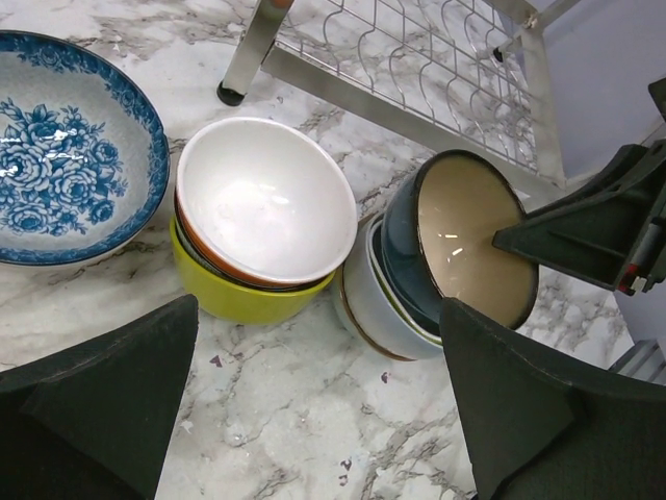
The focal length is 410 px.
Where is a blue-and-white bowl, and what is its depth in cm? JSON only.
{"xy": [84, 148], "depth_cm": 25.0}
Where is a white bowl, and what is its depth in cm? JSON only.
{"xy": [266, 200], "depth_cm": 29.4}
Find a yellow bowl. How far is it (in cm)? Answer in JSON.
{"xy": [223, 299], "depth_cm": 24.2}
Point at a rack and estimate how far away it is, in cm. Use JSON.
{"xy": [433, 70], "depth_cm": 52.6}
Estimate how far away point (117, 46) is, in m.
0.319
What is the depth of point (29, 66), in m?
0.216
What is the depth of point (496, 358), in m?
0.098
